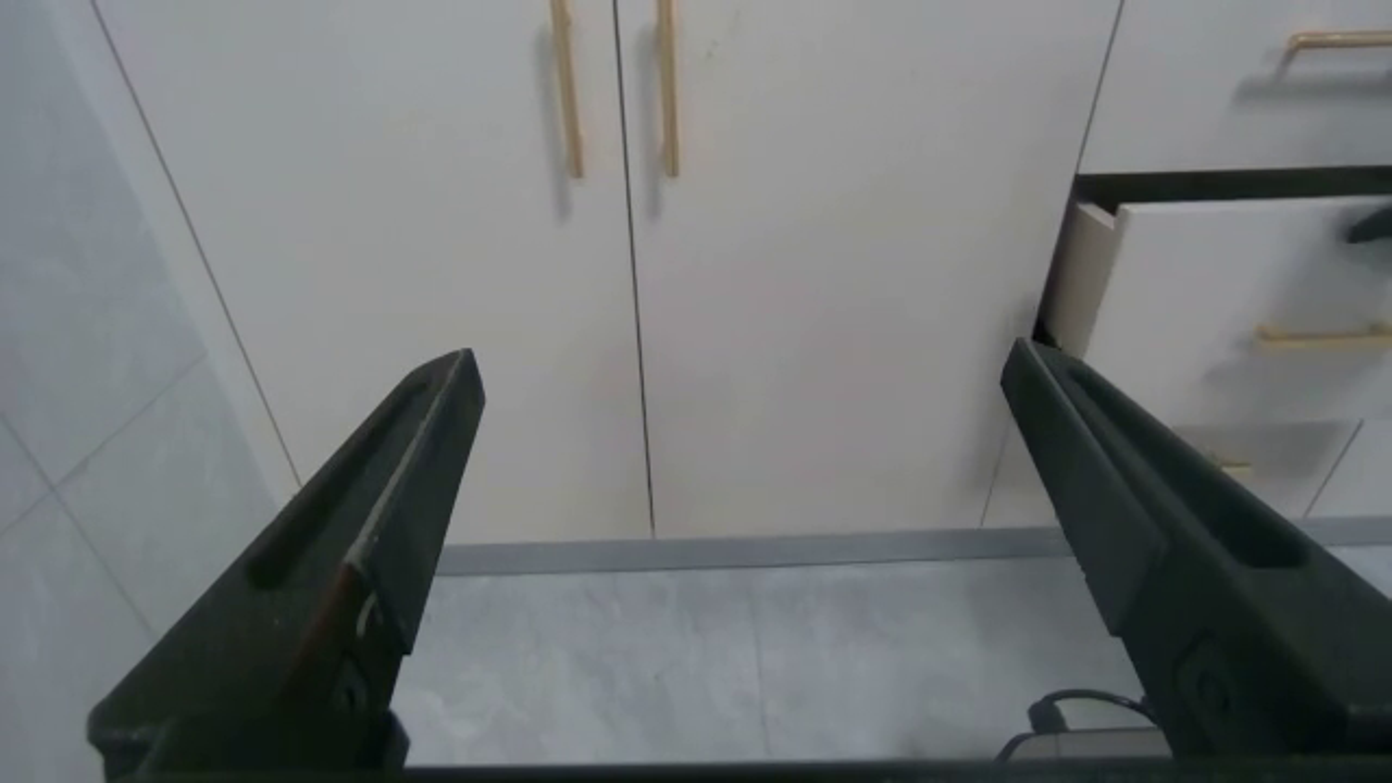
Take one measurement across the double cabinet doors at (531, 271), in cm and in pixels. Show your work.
Actual size ≈ 76.4 cm
Endpoints: (212, 271), (1047, 271)
Apparent size = 1047 - 212 = 835 px
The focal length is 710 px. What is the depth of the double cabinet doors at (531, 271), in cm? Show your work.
Distance from the camera = focal length · actual size / apparent size = 710 · 76.4 / 835 = 65.0 cm
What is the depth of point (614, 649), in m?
0.877
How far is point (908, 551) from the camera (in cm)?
96.6
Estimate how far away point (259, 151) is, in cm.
56.9
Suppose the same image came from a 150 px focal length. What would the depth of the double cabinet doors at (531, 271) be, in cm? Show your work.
Distance from the camera = focal length · actual size / apparent size = 150 · 76.4 / 835 = 13.7 cm
